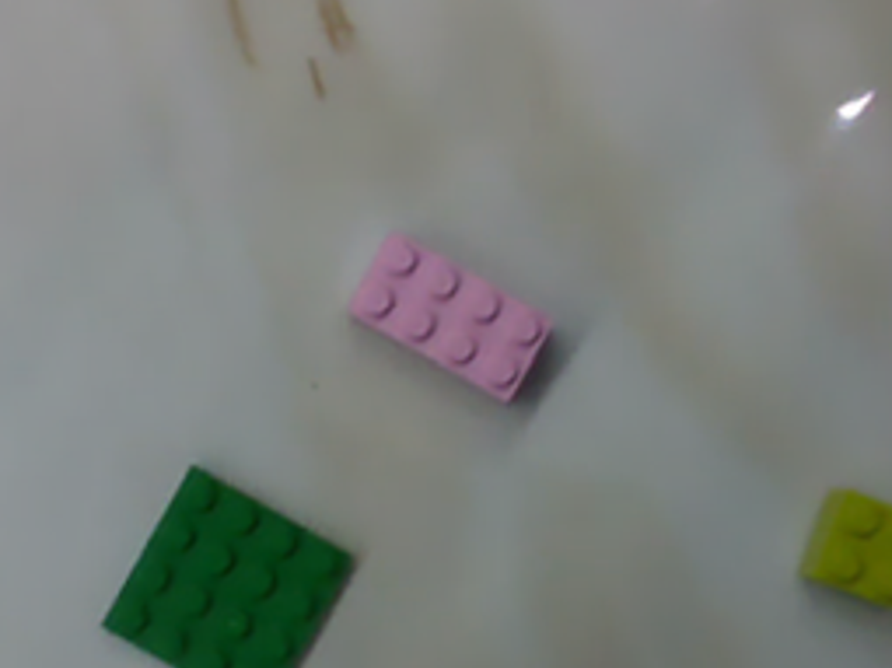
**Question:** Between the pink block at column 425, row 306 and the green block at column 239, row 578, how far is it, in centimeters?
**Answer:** 5.6

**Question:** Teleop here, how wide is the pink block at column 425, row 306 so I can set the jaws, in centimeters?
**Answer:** 1.6

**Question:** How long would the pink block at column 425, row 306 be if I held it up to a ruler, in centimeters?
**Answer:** 3.2

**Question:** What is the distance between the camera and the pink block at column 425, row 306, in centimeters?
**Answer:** 26.3

